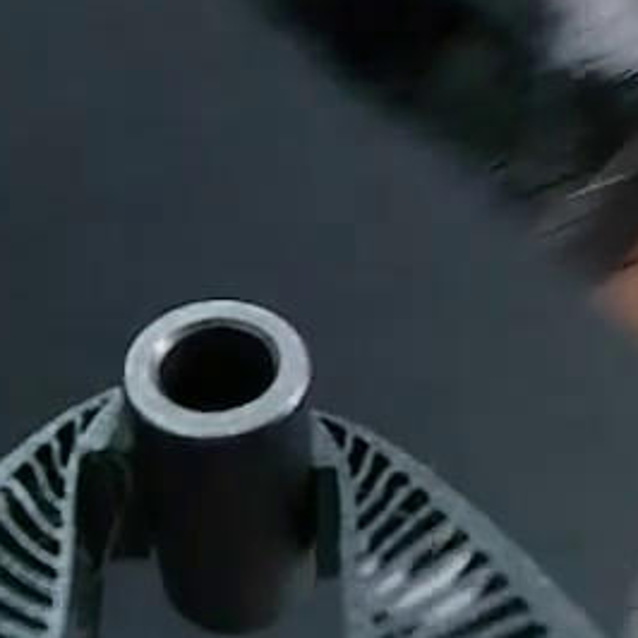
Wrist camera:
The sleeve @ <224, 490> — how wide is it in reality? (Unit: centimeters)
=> Maybe 2.0 cm.
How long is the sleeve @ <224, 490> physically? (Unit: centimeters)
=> Maybe 4.0 cm.
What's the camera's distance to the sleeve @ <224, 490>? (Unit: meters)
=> Close to 0.115 m.
